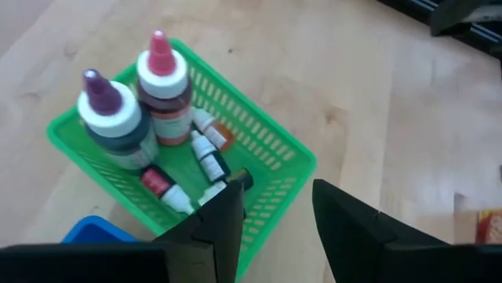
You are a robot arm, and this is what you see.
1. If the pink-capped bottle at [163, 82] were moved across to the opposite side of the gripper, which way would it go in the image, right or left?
right
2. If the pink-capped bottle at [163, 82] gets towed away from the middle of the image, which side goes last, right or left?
right
